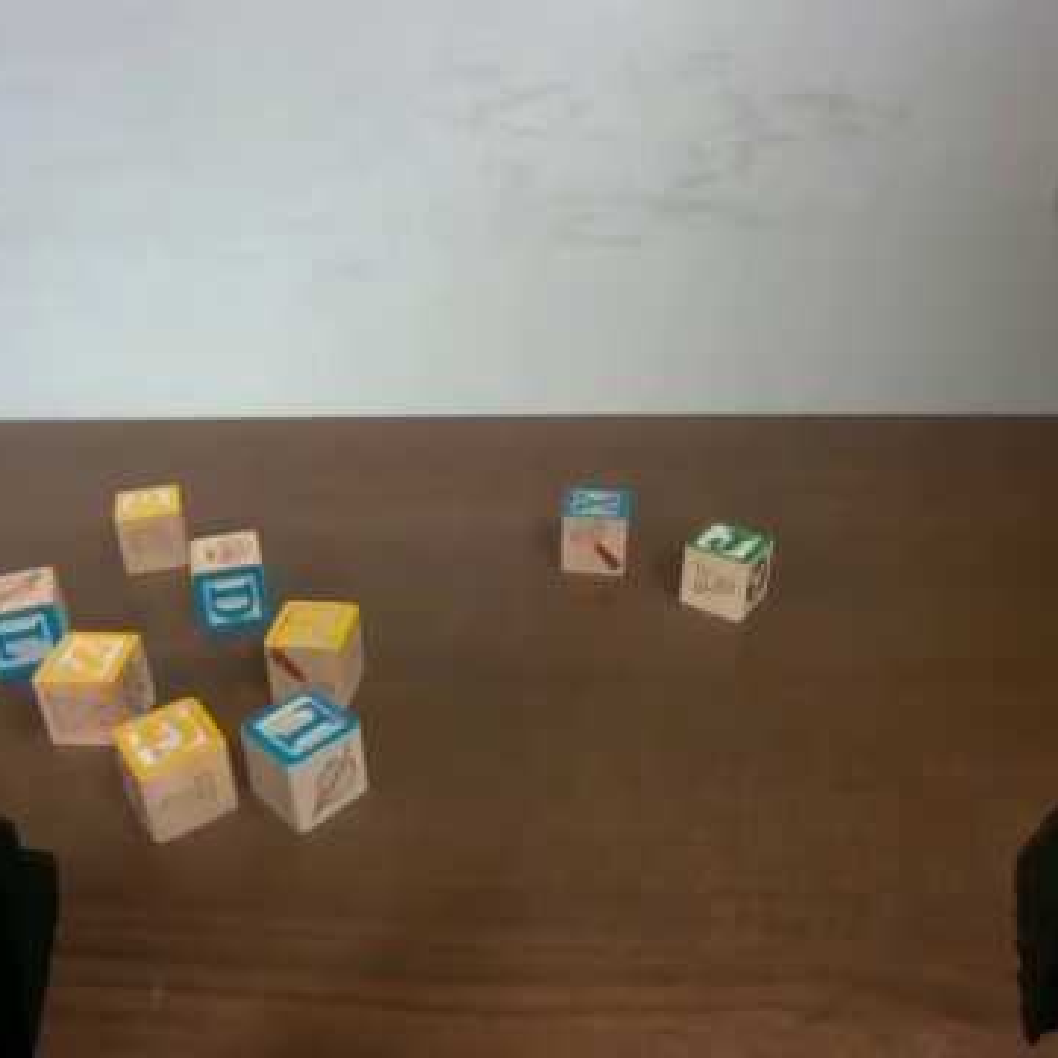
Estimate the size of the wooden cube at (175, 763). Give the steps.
Physical span ≈ 4.1 cm
Edge pixels: (155, 713), (200, 825)
Span in pixels = sqrt((200 - 155)^2 + (825 - 713)^2) = 121 px
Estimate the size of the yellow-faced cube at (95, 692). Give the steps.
Physical span ≈ 4.2 cm
Edge pixels: (95, 633), (95, 745)
Span in pixels = 745 - 633 = 112 px
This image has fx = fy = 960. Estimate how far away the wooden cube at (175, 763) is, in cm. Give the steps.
Distance = focal length * physical span / span in pixels = 960 * 4.1 / 121 = 32.5 cm
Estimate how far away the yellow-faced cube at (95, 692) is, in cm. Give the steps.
Distance = focal length * physical span / span in pixels = 960 * 4.2 / 112 = 36.0 cm
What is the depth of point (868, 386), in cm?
62.4
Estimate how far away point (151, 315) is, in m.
0.605
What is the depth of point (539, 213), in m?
0.571
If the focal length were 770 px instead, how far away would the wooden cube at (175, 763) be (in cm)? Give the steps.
Distance = focal length * physical span / span in pixels = 770 * 4.1 / 121 = 26.1 cm
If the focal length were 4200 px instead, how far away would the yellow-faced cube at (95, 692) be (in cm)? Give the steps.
Distance = focal length * physical span / span in pixels = 4200 * 4.2 / 112 = 157.5 cm
